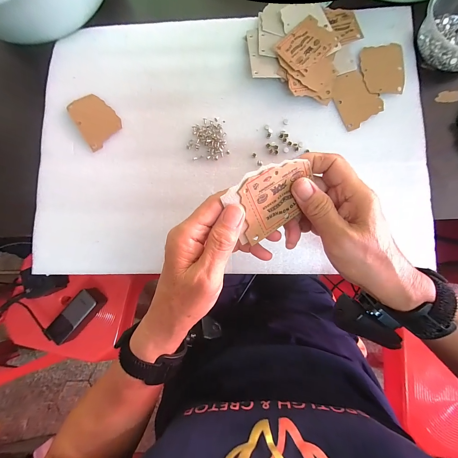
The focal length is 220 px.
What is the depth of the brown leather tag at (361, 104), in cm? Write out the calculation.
Endpoints: (337, 76), (367, 119)
Actual size ≈ 7.2 cm
Size in the image = √((367 - 337)² + (119 - 76)²) = 52 px
Distance = focal length × actual size / size in the image = 220 × 7.2 / 52 = 30.5 cm
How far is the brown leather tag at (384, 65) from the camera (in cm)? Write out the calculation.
Endpoints: (381, 45), (381, 94)
Actual size ≈ 6.7 cm
Size in the image = 94 - 45 = 49 px
Distance = focal length × actual size / size in the image = 220 × 6.7 / 49 = 30.1 cm
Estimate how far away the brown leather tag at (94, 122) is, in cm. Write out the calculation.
Endpoints: (70, 103), (102, 147)
Actual size ≈ 7.6 cm
Size in the image = √((102 - 70)² + (147 - 103)²) = 54 px
Distance = focal length × actual size / size in the image = 220 × 7.6 / 54 = 31.0 cm
